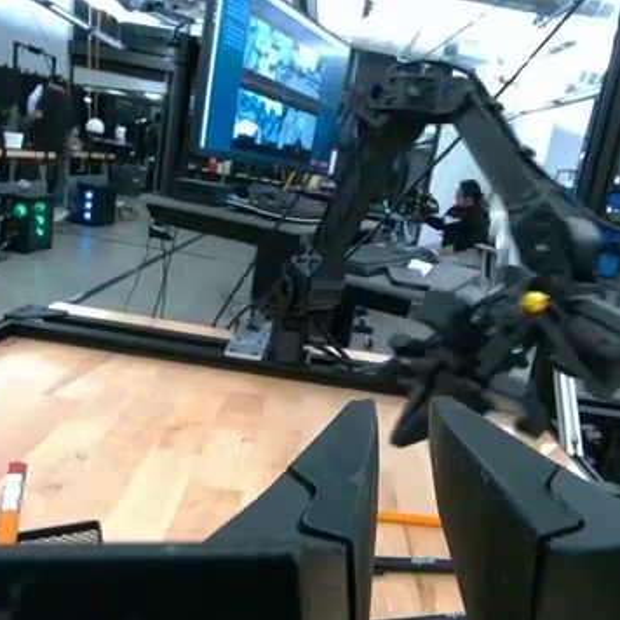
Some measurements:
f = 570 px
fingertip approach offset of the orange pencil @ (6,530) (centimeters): 8.4
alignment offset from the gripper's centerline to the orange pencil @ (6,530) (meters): 0.146 to the left and 0.101 down
